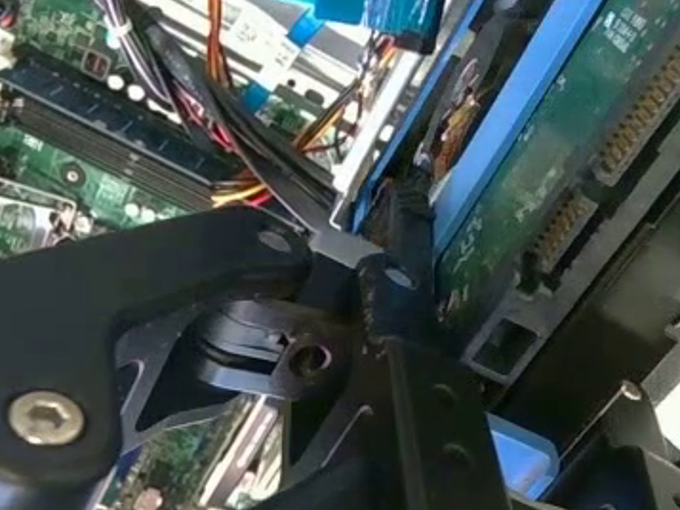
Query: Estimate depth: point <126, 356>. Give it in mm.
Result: Approx. 86 mm
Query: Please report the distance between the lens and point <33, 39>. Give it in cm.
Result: Approx. 33.5 cm
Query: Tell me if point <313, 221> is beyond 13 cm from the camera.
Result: Yes
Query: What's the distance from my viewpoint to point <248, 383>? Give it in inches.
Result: Approx. 4.1 in
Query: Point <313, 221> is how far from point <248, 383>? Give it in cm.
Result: Approx. 17.1 cm
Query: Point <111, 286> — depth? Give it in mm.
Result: Approx. 87 mm
